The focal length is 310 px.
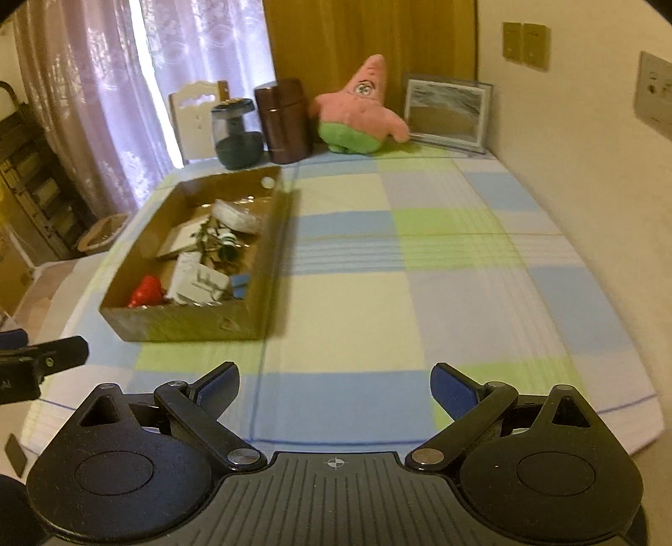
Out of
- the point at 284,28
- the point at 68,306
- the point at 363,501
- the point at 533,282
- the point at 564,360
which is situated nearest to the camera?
the point at 363,501

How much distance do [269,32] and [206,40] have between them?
0.939m

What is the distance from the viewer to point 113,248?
52.3 centimetres

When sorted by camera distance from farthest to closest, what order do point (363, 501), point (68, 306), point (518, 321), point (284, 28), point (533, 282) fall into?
point (68, 306) > point (284, 28) > point (533, 282) > point (518, 321) > point (363, 501)

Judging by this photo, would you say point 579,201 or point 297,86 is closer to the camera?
point 579,201

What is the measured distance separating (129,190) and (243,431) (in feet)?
6.457

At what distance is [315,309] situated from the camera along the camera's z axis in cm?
36.5

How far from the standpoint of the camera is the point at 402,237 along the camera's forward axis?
1.439ft

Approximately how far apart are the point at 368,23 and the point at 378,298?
2.068 ft

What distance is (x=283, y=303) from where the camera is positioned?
1.235ft

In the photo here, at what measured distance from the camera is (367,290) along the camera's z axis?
0.375 meters

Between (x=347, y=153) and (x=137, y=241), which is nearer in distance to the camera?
(x=137, y=241)

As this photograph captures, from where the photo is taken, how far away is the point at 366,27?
0.524 meters

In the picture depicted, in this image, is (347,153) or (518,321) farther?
(347,153)

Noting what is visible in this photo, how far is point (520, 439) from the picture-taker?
0.184 feet

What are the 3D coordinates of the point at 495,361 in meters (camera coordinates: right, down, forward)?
(0.164, 0.072, 0.286)

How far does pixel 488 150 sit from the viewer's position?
2.087 feet

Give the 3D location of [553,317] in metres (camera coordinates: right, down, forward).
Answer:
(0.262, 0.032, 0.309)

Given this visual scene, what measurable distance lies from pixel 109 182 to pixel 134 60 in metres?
0.821

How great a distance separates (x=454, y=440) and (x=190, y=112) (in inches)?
61.53

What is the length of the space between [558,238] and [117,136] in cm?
204.4

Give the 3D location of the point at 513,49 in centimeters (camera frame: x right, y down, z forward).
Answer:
(34.8, -46.8, 39.8)

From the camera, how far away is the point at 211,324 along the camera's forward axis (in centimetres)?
32.7
